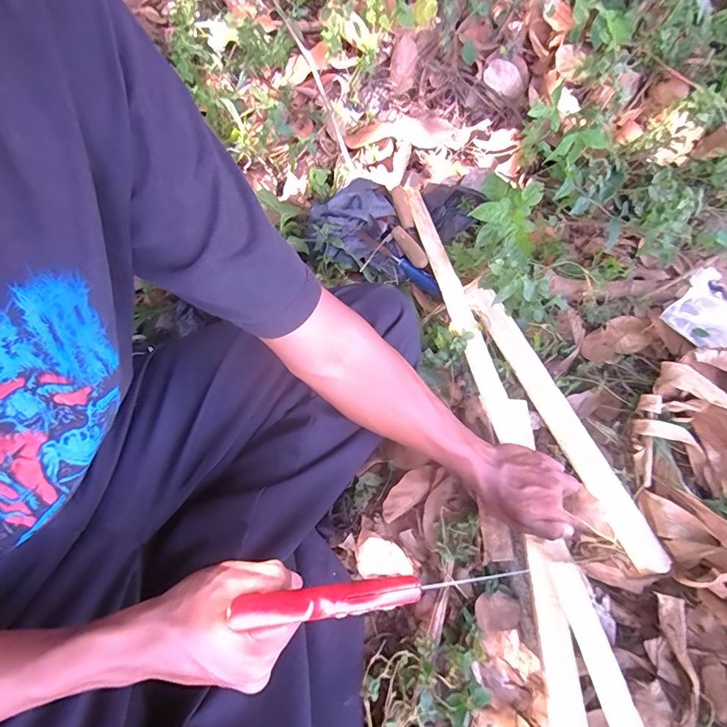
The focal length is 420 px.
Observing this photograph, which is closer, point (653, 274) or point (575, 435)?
point (575, 435)

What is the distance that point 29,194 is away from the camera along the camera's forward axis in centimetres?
21.5

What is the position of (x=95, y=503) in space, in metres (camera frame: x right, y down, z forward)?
(-0.242, 0.126, 0.377)

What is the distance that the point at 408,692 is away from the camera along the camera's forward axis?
1.353 feet

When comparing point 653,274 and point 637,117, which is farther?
point 637,117

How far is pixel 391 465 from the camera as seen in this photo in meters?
0.558

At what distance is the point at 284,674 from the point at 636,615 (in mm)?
419

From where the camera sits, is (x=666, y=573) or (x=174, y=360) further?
(x=666, y=573)

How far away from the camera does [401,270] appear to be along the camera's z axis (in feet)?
2.312

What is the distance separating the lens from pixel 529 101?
84.4 cm

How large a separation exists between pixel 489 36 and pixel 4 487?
104.8cm

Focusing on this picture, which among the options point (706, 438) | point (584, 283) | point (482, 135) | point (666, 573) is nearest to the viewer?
point (666, 573)

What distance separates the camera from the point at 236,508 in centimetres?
42.1

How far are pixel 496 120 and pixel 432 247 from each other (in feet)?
1.231

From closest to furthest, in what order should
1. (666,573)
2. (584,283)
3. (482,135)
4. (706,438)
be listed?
(666,573) < (706,438) < (584,283) < (482,135)

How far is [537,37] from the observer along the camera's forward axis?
0.843 meters

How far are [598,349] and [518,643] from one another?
42.8 centimetres

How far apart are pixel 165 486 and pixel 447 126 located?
818mm

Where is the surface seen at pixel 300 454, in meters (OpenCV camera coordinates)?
(-0.064, 0.092, 0.425)

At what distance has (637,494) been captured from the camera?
1.829ft

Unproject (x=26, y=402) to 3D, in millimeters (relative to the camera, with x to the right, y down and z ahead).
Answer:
(-231, 27, 287)

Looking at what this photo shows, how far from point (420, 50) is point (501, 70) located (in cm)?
16.8

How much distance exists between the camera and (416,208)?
29.65 inches
